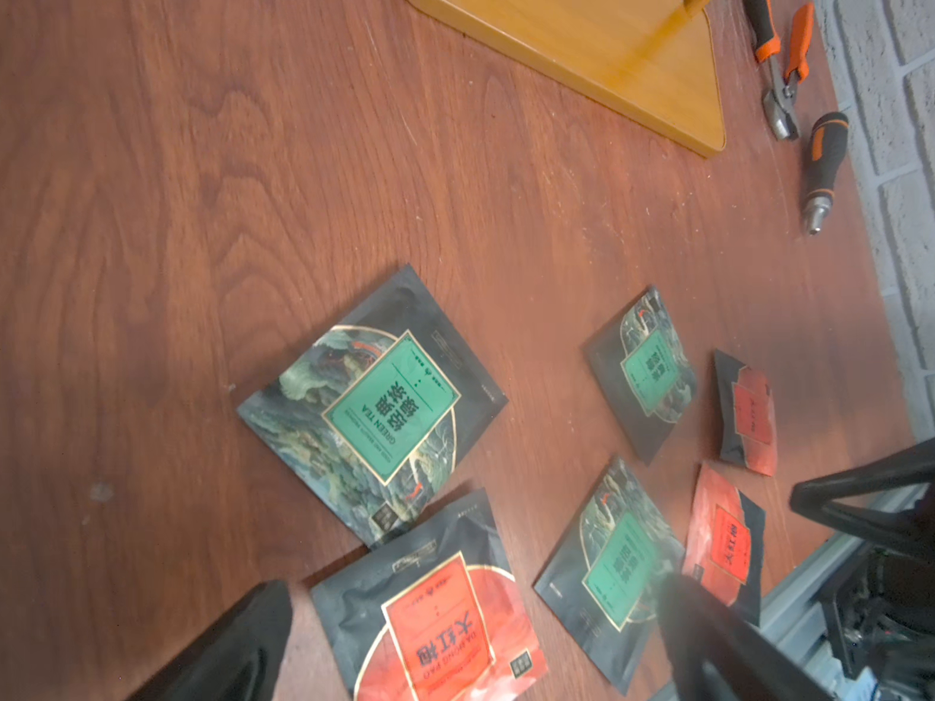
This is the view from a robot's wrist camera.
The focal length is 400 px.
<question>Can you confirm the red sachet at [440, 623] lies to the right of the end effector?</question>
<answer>No</answer>
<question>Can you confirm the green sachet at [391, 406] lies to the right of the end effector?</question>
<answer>No</answer>
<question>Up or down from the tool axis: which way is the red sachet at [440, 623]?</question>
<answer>Move down.</answer>
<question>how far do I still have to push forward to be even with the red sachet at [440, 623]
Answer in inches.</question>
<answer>Approximately 1.8 inches.</answer>
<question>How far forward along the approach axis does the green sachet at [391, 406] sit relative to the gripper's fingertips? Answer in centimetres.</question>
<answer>I'd say 8.4 centimetres.</answer>
